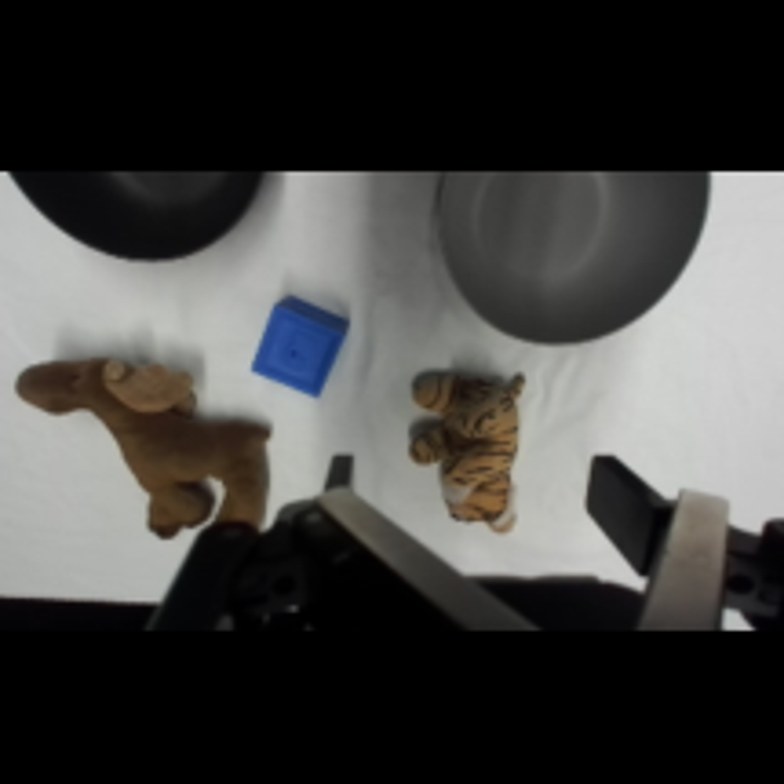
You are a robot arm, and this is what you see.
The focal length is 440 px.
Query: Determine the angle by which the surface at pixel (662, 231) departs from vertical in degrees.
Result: 49°
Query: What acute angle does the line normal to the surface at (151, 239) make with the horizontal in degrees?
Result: 24°
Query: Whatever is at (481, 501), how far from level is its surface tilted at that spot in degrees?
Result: 4°
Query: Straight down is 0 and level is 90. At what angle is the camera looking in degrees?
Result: 18°
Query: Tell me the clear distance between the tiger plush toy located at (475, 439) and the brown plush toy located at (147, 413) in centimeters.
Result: 13 centimeters
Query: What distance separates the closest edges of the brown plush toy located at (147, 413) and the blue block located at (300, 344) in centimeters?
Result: 5 centimeters
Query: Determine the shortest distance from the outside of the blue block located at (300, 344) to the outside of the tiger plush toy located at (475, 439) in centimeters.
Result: 7 centimeters
